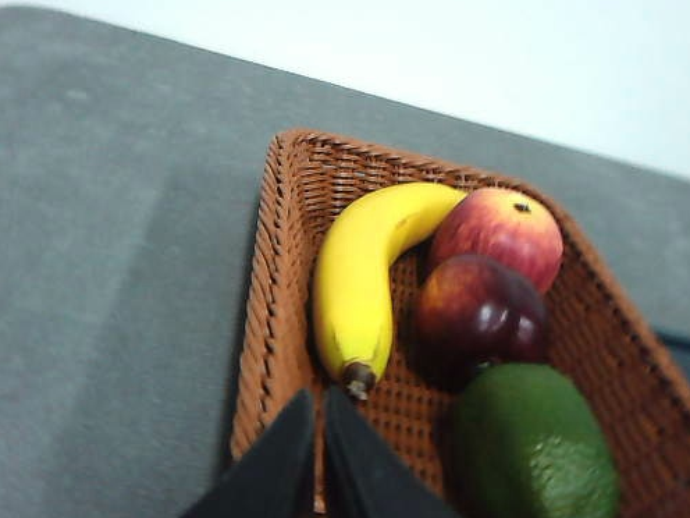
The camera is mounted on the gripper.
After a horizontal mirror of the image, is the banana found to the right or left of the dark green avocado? right
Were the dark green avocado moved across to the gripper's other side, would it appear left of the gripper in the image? yes
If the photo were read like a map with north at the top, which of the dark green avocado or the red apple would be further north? the red apple
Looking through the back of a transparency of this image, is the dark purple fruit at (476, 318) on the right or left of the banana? left
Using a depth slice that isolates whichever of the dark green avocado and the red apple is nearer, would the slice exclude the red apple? yes
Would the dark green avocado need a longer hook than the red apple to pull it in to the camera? no
